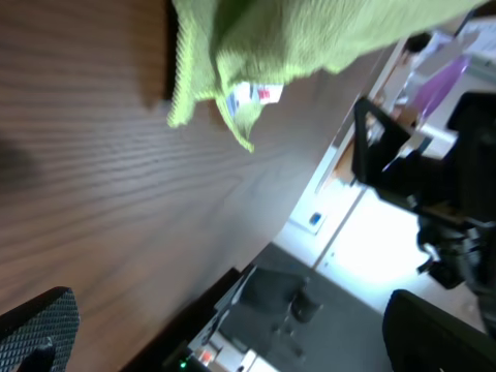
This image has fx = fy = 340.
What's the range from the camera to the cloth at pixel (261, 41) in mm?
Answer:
I'd say 117 mm.
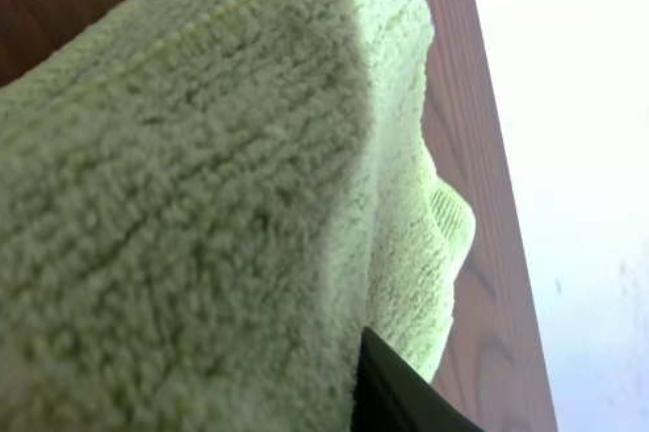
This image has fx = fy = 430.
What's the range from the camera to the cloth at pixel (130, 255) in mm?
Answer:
I'd say 64 mm.
